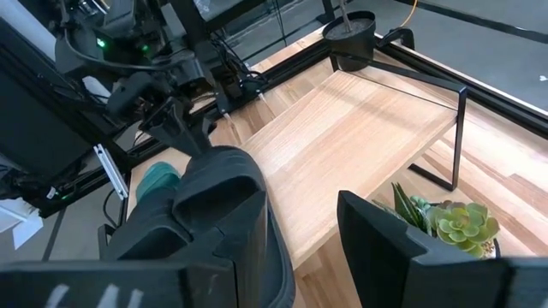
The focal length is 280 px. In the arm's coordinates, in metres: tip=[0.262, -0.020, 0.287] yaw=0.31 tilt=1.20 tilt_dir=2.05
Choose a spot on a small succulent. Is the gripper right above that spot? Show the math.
Small succulent: at (465, 227)
Spot straight below the gripper: below the image
Error right in the image ≈ 0.106 m
Error up in the image ≈ 0.093 m
Image right, in the arm's axes = (cos(yaw), sin(yaw)) = (cos(0.31), sin(0.31)) = (0.952, 0.305)
Image up, in the arm's axes = (-sin(yaw), cos(yaw)) = (-0.305, 0.952)
Move = error right × image right + error up × image up = 0.106 × (0.952, 0.305) + 0.093 × (-0.305, 0.952) = (0.073, 0.121) m
Target = tip + move = (0.262, -0.020) + (0.073, 0.121) = (0.335, 0.101) m
Distance to move = √(0.073² + 0.121²) = 0.141 m
Lined up (within 0.02 m)? 0.141 ≥ 0.02, so no
